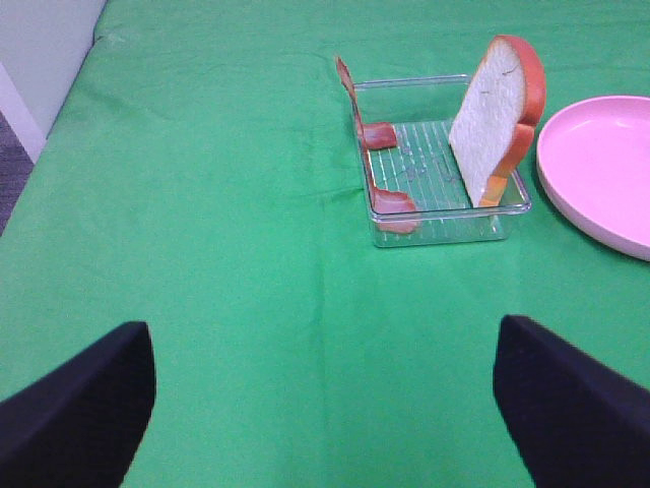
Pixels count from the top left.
- camera range to the spot at (244, 86): 24.1 inches
- the spot at (512, 421) depth: 4.4 inches
- the spot at (512, 421) / the spot at (337, 129) distance: 18.4 inches
- farther item, the spot at (64, 297) vs the spot at (337, 129): the spot at (337, 129)
- camera distance the spot at (492, 27) minus the spot at (468, 426): 13.4 inches
